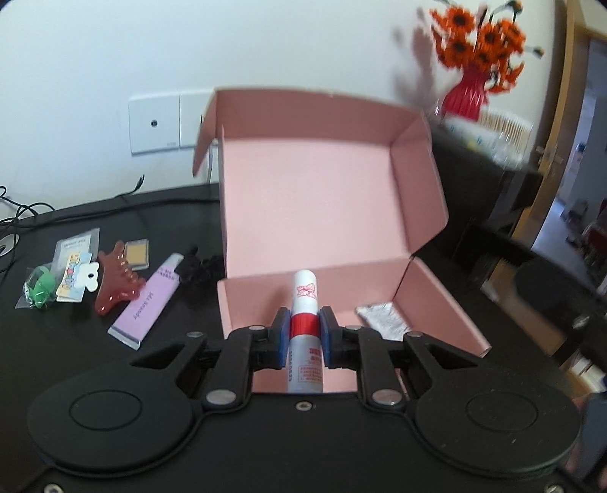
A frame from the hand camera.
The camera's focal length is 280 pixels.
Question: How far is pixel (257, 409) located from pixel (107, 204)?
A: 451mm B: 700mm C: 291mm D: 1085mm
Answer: A

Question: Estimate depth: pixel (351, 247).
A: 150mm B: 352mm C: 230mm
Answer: C

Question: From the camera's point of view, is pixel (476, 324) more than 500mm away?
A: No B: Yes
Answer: A

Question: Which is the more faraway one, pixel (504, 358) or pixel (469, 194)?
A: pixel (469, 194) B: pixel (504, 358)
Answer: A

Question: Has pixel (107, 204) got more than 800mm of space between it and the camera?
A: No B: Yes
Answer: A

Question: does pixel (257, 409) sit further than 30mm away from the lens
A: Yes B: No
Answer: A

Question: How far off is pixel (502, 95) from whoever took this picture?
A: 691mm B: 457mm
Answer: A

